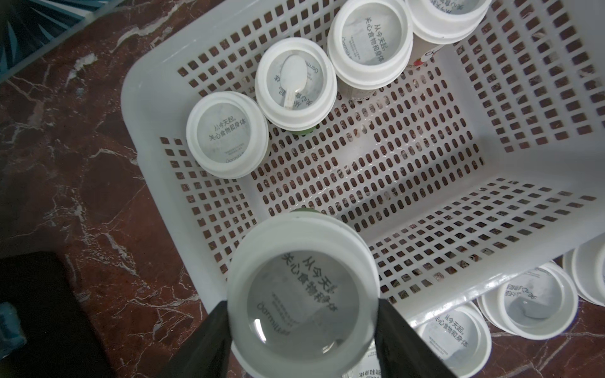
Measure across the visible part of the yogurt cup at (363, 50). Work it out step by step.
Physical span ≈ 6.8 cm
Opposite edges: (327, 50), (411, 50)
Span in the image = 411 − 327 = 84 px
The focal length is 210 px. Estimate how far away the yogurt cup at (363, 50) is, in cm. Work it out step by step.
Distance from the camera = focal length × physical span ÷ span in the image = 210 × 6.8 ÷ 84 = 17.0 cm
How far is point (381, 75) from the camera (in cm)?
17.5
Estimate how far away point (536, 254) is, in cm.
15.1
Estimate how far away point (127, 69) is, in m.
0.276
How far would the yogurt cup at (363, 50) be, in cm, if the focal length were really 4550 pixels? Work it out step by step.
Distance from the camera = focal length × physical span ÷ span in the image = 4550 × 6.8 ÷ 84 = 368.3 cm
